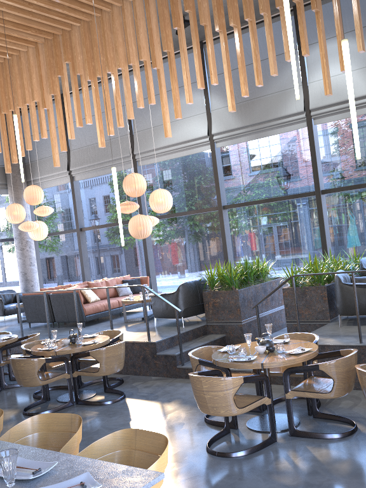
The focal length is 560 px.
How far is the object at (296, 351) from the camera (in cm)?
557.6
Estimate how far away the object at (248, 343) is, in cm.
565.4
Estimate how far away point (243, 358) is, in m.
5.545
